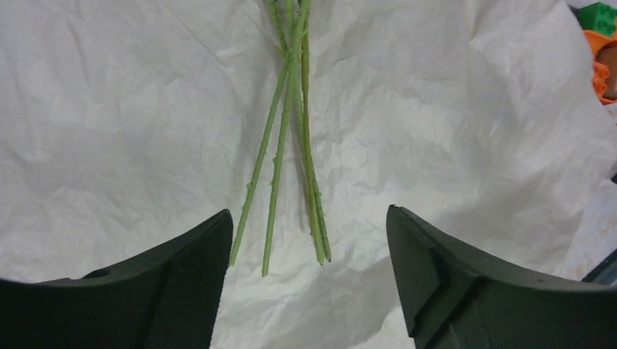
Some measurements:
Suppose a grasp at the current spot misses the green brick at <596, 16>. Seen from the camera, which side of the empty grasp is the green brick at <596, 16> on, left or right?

right

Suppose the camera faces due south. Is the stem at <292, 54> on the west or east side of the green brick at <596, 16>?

east

